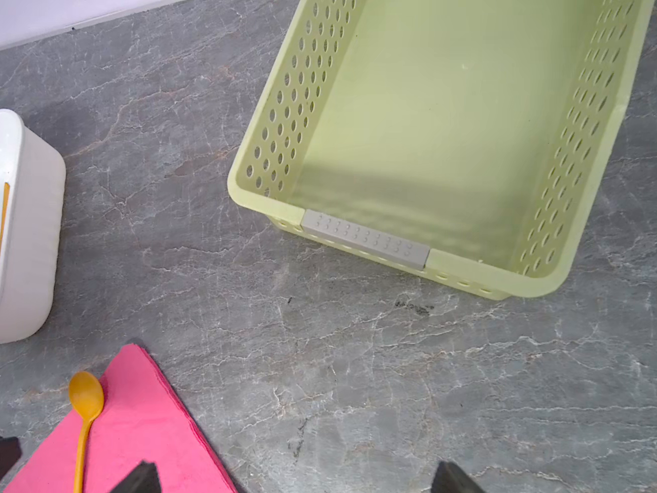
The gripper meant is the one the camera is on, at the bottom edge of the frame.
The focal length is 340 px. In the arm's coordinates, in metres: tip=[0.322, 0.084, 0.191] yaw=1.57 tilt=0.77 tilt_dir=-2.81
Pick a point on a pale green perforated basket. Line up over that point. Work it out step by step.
Pale green perforated basket: pixel (425, 151)
Going straight down, the gripper lands at: (361, 418)
Gap right in the image ≈ 0.064 m
Gap up in the image ≈ 0.201 m
Image right, in the arm's axes = (cos(yaw), sin(yaw)) = (cos(1.57), sin(1.57)) = (0.001, 1.000)
Image up, in the arm's axes = (-sin(yaw), cos(yaw)) = (-1.000, 0.001)
Move = gap right * image right + gap up * image up = 0.064 * (0.001, 1.000) + 0.201 * (-1.000, 0.001) = (-0.201, 0.064) m
New position = tip + move = (0.322, 0.084) + (-0.201, 0.064) = (0.121, 0.148) m
Distance to move = sqrt((-0.201)^2 + 0.064^2) = 0.211 m
Lined up already (within 0.02 m)? 0.211 >= 0.02, so no
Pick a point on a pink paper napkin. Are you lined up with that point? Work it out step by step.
Pink paper napkin: pixel (143, 427)
Going straight down, the gripper lands at: (361, 418)
Gap right in the image ≈ -0.198 m
Gap up in the image ≈ -0.012 m
Image right, in the arm's axes = (cos(yaw), sin(yaw)) = (cos(1.57), sin(1.57)) = (0.001, 1.000)
Image up, in the arm's axes = (-sin(yaw), cos(yaw)) = (-1.000, 0.001)
Move = gap right * image right + gap up * image up = -0.198 * (0.001, 1.000) + (-0.012) * (-1.000, 0.001) = (0.012, -0.198) m
New position = tip + move = (0.322, 0.084) + (0.012, -0.198) = (0.334, -0.114) m
Distance to move = sqrt(0.012^2 + (-0.198)^2) = 0.198 m
Lined up (within 0.02 m)? 0.198 >= 0.02, so no
